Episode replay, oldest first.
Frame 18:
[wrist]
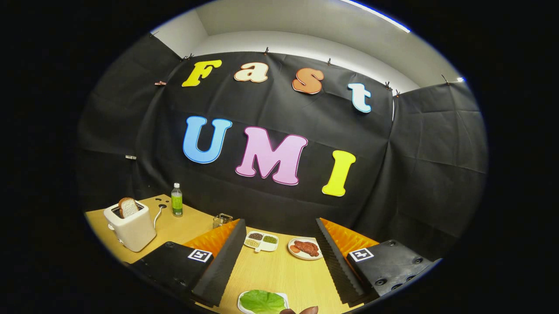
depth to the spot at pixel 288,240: 0.623 metres
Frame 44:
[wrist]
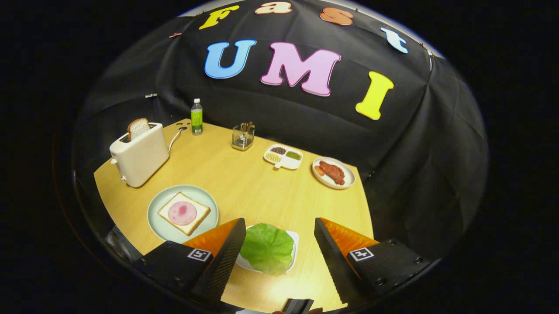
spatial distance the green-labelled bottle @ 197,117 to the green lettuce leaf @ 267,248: 0.693 metres
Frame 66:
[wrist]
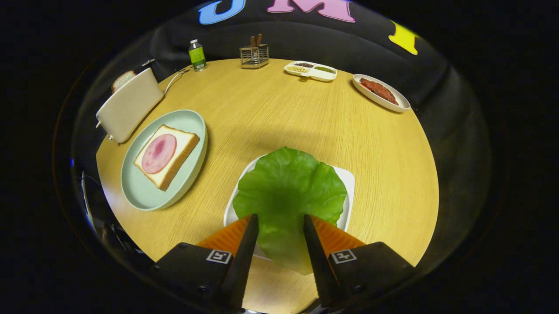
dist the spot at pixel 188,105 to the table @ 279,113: 0.245 metres
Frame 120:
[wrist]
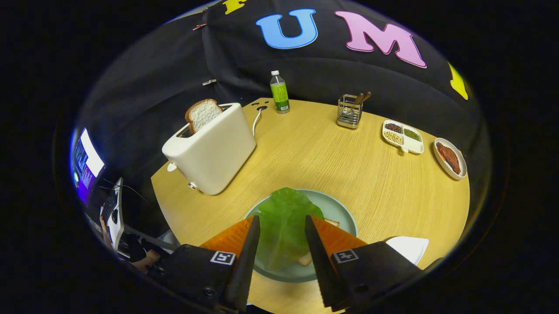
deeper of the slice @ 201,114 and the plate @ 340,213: the slice
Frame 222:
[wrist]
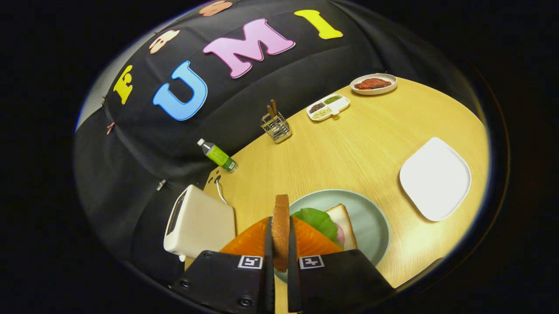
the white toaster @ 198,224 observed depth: 0.215 metres
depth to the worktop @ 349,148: 0.301 metres
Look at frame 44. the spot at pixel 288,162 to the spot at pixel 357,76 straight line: 0.589 metres
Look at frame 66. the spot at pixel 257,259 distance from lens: 0.128 metres
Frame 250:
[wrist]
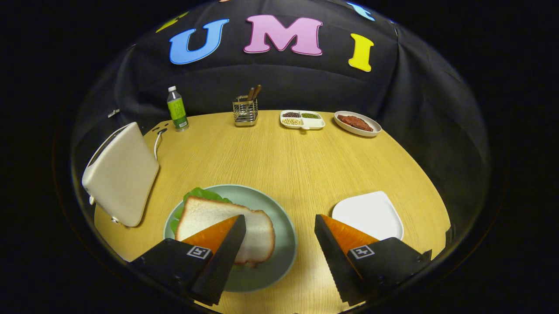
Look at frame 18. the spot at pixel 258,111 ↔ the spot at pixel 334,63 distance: 0.727 metres
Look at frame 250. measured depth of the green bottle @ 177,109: 0.394 metres
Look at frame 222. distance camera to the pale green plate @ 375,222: 0.161 metres
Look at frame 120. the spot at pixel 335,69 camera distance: 0.449 metres
